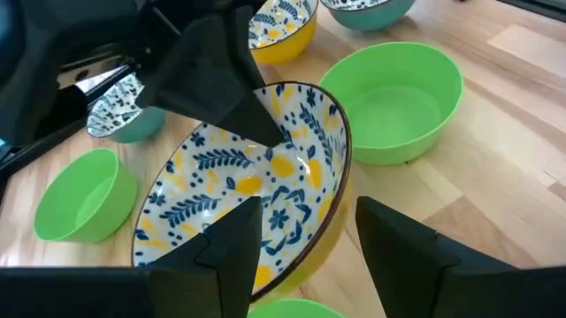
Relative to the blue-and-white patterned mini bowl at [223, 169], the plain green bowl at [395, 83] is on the right in the image.
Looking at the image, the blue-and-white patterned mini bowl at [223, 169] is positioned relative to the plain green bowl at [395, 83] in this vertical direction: down.
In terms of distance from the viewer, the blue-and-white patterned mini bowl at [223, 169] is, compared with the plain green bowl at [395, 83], closer.
